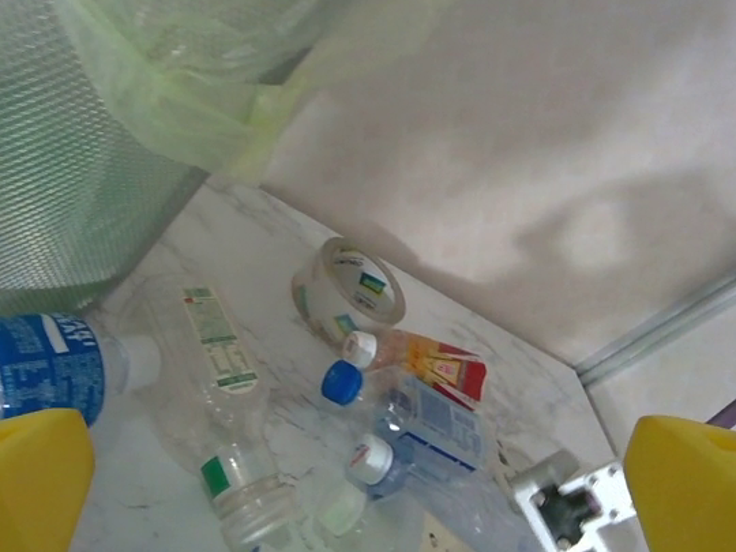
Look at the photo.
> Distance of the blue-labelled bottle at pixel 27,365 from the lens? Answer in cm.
22.7 centimetres
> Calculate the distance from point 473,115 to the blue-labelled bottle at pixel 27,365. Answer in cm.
46.0 centimetres
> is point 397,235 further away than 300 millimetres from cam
yep
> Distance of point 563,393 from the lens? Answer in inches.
30.8 inches
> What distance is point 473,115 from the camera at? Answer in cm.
55.0 centimetres
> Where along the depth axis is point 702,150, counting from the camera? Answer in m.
0.613 metres
